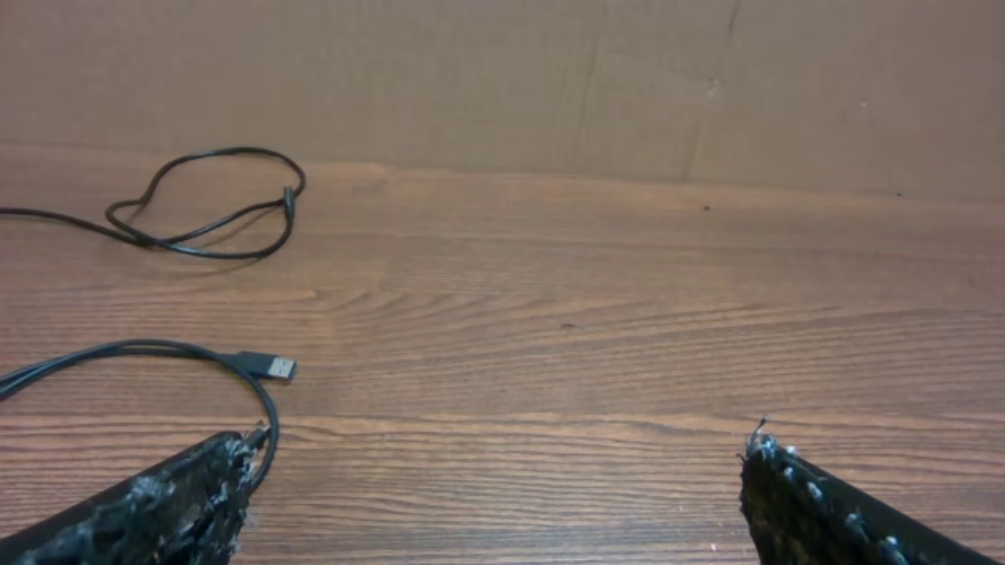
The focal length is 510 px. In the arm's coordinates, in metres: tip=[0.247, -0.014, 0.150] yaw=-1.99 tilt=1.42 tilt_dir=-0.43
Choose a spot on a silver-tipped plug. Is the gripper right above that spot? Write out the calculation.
Silver-tipped plug: pixel (281, 369)
Spot straight below the gripper: below the image
Error right in the image ~ -0.124 m
Error up in the image ~ 0.171 m
Image right, in the arm's axes = (cos(yaw), sin(yaw)) = (cos(-1.99), sin(-1.99)) = (-0.407, -0.913)
Image up, in the arm's axes = (-sin(yaw), cos(yaw)) = (0.913, -0.407)
Move = error right * image right + error up * image up = -0.124 * (-0.407, -0.913) + 0.171 * (0.913, -0.407) = (0.207, 0.044) m
Target = tip + move = (0.247, -0.014) + (0.207, 0.044) = (0.454, 0.030) m
Distance to move = sqrt(0.207**2 + 0.044**2) = 0.212 m
Lined up (within 0.02 m)? 0.212 >= 0.02, so no
